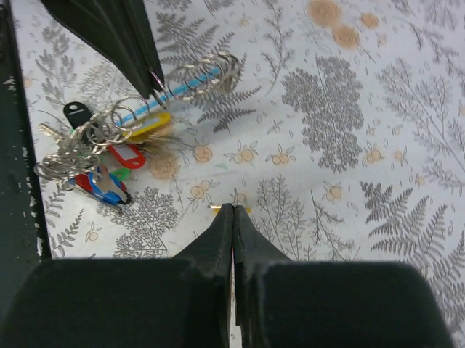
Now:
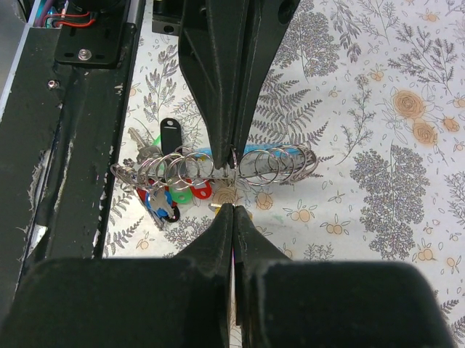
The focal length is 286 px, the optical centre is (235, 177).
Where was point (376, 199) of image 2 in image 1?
[314, 117]
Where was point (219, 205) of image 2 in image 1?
[158, 172]
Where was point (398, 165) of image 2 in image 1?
[327, 77]
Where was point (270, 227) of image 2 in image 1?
[216, 177]
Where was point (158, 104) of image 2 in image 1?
[60, 87]
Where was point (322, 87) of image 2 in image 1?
[231, 18]
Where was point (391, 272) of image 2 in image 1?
on the gripper
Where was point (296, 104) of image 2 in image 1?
[209, 45]
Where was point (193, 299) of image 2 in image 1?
on the gripper
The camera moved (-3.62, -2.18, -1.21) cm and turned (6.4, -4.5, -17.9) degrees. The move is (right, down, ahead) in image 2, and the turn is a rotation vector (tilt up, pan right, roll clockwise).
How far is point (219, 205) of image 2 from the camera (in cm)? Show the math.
In image 1: (158, 172)
Lens distortion: small
With the camera's turn undone = (158, 172) rotated by (-6.4, 4.5, 17.9) degrees = (182, 184)
Parallax in x = 182 - 219 = -37 px
Pixels from centre = 182 - 235 = -53 px
Depth = (focal length * move right - pixels from centre * move ahead) / parallax = (286 * (-3.62) - (-53) * (-1.21)) / (-37) = (-1035.32 - 64.13) / (-37) = -1099.45 / (-37) = 29.7 cm
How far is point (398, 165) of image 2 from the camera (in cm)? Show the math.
In image 1: (327, 77)
Lens distortion: small
With the camera's turn undone = (327, 77) rotated by (-6.4, 4.5, 17.9) degrees = (371, 145)
Parallax in x = 371 - 398 = -27 px
Pixels from centre = 371 - 235 = 136 px
Depth = (focal length * move right - pixels from centre * move ahead) / parallax = (286 * (-3.62) - 136 * (-1.21)) / (-27) = (-1035.32 - (-164.56)) / (-27) = -870.76 / (-27) = 32.3 cm
